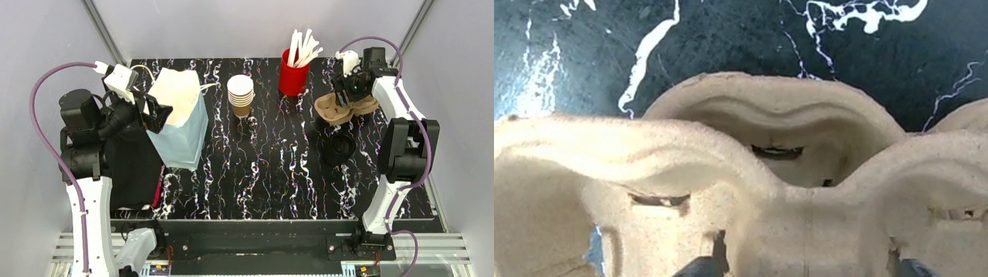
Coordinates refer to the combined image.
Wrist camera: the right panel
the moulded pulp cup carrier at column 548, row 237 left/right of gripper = left
